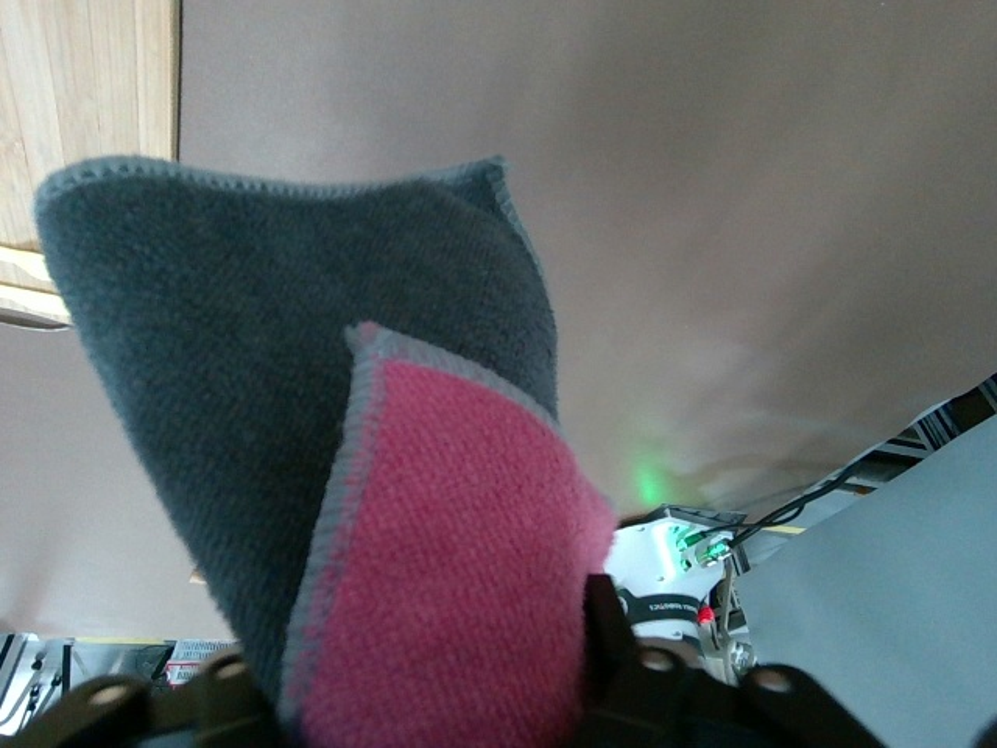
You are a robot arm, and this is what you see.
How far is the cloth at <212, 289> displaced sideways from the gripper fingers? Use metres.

It's 0.047 meters left.

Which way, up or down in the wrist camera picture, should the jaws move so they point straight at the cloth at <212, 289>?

Head up to aim at the cloth at <212, 289>.

